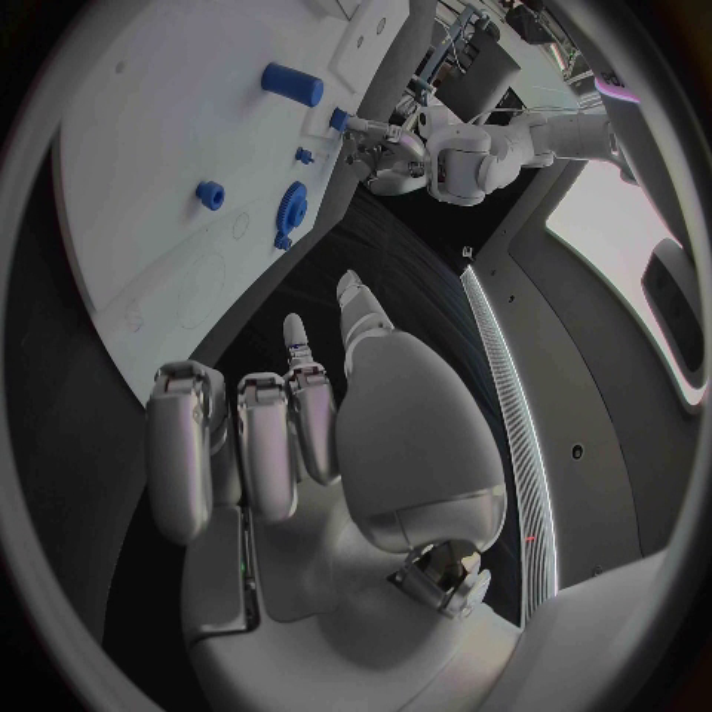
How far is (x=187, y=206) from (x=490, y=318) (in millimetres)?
2374

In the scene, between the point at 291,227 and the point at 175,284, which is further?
the point at 291,227

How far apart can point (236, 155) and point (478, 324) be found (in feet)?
7.802

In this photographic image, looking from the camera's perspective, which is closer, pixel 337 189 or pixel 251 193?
pixel 251 193

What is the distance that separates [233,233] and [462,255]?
10.633 feet

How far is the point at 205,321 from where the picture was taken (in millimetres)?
171

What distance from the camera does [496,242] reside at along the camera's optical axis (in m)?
2.248

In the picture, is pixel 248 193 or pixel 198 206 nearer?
pixel 198 206

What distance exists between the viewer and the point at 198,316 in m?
0.155

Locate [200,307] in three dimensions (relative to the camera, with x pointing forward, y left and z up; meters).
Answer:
(0.155, 0.141, 0.036)

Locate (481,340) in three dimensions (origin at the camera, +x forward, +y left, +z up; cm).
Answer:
(179.4, -134.8, 12.8)

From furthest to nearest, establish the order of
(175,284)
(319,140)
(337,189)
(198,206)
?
(337,189) → (319,140) → (175,284) → (198,206)

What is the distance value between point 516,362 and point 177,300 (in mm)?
2048

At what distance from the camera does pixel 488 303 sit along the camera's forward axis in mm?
1972

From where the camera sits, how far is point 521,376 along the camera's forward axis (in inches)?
51.58

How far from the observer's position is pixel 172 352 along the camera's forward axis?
5.30 inches

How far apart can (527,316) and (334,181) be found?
2035 millimetres

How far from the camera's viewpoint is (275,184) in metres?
0.177

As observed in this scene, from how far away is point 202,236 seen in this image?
0.117m

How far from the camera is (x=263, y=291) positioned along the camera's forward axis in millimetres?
332

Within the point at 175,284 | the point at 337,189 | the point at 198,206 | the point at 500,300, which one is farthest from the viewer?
the point at 500,300

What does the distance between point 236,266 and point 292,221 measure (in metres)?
0.094

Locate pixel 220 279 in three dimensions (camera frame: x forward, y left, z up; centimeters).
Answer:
(16.9, 13.0, 6.1)
